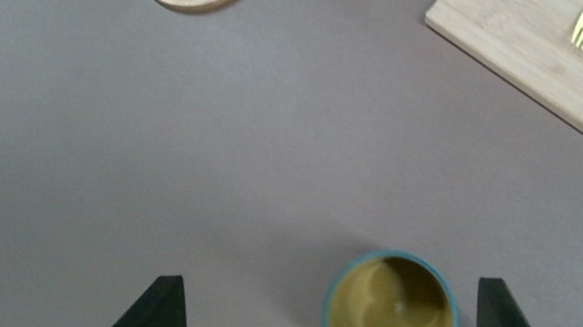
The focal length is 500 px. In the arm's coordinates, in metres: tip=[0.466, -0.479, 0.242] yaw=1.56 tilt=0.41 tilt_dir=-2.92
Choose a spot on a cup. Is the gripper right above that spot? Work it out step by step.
Cup: pixel (391, 321)
Spot straight below the gripper: (381, 288)
Offset right in the picture ≈ 0.006 m
Offset up in the picture ≈ -0.024 m
Picture right, in the arm's axes = (cos(yaw), sin(yaw)) = (cos(1.56), sin(1.56)) = (0.011, 1.000)
Picture up, in the arm's axes = (-sin(yaw), cos(yaw)) = (-1.000, 0.011)
Move = offset right × picture right + offset up × picture up = 0.006 × (0.011, 1.000) + (-0.024) × (-1.000, 0.011) = (0.024, 0.006) m
Goal = tip + move = (0.466, -0.479) + (0.024, 0.006) = (0.490, -0.473) m
Distance to move = √(0.024² + 0.006²) = 0.025 m
Lined up (within 0.02 m)? 0.025 ≥ 0.02, so no
